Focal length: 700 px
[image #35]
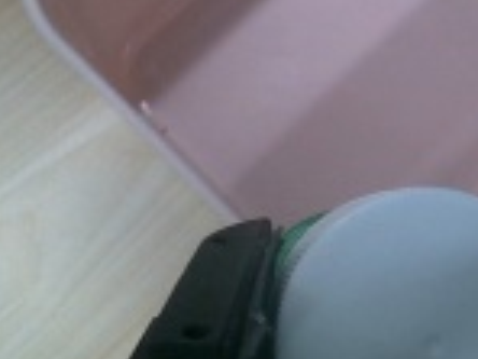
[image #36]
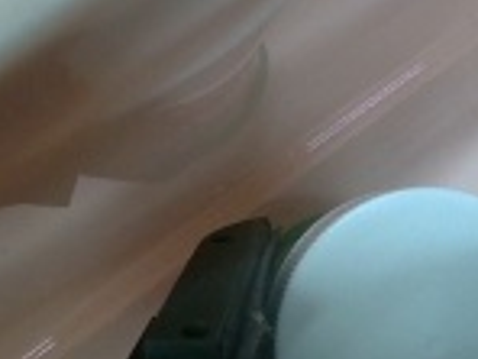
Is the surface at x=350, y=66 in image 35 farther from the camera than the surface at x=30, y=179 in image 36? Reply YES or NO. YES
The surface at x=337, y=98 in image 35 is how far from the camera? 29.8 cm
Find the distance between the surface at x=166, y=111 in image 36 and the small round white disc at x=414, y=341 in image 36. 9.2 cm
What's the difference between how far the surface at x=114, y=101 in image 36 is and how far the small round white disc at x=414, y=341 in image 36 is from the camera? 8.0 cm
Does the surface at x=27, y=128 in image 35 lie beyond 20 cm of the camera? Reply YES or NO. YES
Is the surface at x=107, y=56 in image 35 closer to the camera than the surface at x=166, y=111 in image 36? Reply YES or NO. NO
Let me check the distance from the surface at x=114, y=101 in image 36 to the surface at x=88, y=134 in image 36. 0.9 cm
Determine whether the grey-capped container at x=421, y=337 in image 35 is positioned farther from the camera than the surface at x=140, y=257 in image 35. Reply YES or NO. NO
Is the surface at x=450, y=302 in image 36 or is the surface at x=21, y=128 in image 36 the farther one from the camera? the surface at x=21, y=128 in image 36
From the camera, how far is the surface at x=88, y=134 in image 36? 15.2 cm
